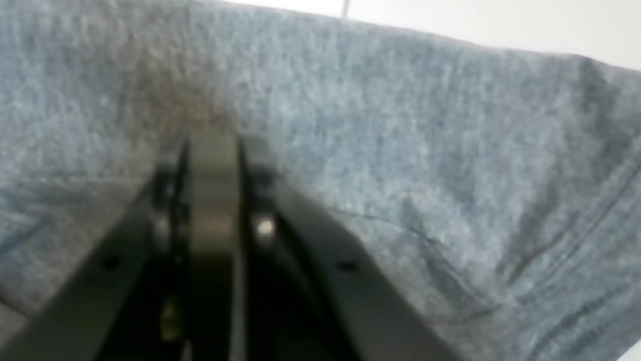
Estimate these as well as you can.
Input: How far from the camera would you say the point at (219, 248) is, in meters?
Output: I'd say 0.088 m.
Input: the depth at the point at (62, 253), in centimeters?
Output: Maybe 16.3 cm.
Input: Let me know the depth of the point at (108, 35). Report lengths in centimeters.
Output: Its depth is about 16.5 cm.
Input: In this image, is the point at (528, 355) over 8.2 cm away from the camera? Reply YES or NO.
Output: YES
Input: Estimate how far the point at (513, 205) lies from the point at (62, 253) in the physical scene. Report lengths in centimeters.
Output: 14.7 cm
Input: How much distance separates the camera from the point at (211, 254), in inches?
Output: Depth: 3.5 in.
